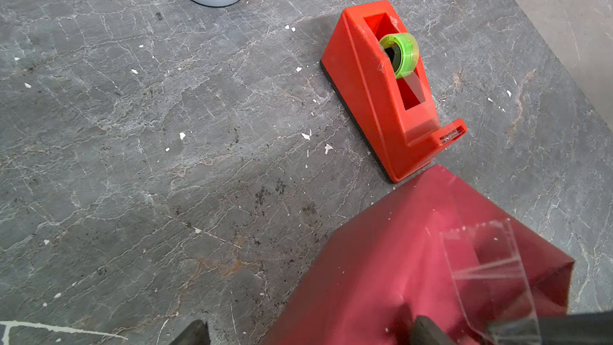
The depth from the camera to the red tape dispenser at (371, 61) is 237 millimeters.
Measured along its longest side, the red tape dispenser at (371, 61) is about 148 millimeters.
